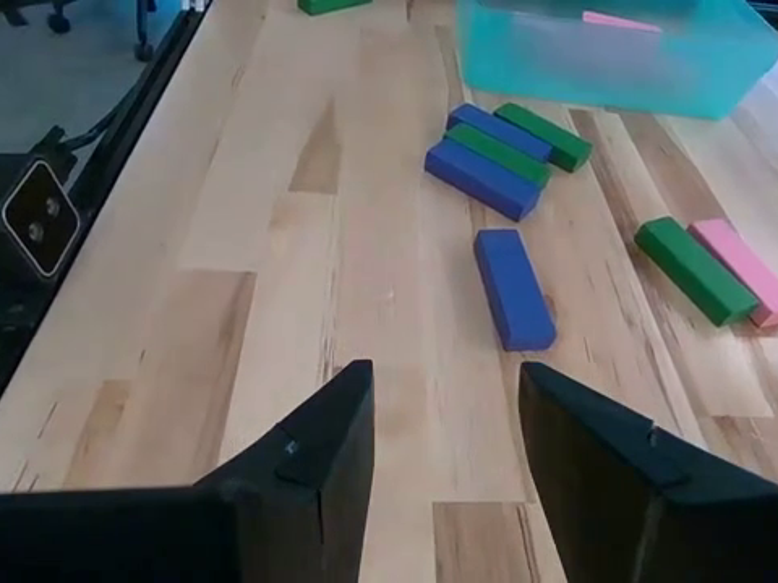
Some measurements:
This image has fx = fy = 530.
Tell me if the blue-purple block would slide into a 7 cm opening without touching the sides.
yes
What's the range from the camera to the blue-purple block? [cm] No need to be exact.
28
